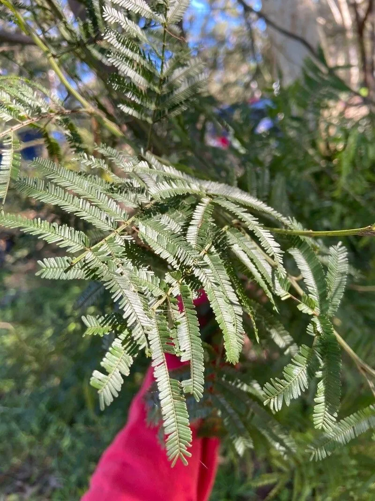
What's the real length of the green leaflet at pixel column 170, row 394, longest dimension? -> 2.1 inches.
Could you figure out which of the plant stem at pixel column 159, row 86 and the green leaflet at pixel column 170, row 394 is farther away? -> The plant stem.
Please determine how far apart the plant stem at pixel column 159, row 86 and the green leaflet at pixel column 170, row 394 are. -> 5.5 inches.
